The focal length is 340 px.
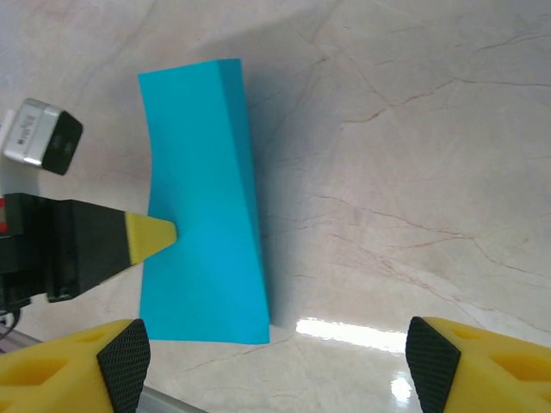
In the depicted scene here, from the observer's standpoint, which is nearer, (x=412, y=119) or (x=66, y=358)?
(x=66, y=358)

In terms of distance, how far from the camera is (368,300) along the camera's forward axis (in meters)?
0.215

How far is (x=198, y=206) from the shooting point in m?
0.240

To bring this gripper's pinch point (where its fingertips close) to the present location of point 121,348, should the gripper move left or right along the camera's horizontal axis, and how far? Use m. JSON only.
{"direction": "left", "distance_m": 0.037}

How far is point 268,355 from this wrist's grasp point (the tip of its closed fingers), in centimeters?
18.8

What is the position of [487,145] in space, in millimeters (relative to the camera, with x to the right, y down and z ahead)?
(113, -32, 175)

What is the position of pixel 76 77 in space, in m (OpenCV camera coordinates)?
(-0.239, -0.161, 0.411)

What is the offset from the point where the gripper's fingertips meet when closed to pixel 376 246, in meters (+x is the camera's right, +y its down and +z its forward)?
(0.064, -0.011, 0.118)

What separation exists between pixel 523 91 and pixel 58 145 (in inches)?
10.98

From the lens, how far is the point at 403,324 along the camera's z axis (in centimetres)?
20.4

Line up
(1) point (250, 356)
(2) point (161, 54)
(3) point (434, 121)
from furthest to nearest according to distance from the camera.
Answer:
(2) point (161, 54) → (1) point (250, 356) → (3) point (434, 121)

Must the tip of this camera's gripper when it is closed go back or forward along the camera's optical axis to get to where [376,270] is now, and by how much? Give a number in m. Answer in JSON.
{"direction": "forward", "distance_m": 0.119}

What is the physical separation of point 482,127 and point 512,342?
0.138 meters

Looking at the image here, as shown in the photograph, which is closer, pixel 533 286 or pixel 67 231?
pixel 533 286

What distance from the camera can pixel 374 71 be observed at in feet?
0.678

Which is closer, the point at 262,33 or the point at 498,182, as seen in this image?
the point at 498,182

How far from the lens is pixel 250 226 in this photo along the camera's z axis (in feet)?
0.745

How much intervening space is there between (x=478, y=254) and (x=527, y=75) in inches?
3.64

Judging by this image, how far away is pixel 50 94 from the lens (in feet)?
1.483

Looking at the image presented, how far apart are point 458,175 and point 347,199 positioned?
0.215ft

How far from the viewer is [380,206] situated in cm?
20.8

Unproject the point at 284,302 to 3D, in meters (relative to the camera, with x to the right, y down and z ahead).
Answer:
(0.010, 0.070, 0.252)

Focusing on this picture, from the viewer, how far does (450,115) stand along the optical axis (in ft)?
0.604

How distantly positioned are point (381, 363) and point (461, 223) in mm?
100

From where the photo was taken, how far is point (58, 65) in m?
0.437

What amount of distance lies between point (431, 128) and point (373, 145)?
0.112 feet

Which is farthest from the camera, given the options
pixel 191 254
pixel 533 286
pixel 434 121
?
pixel 191 254
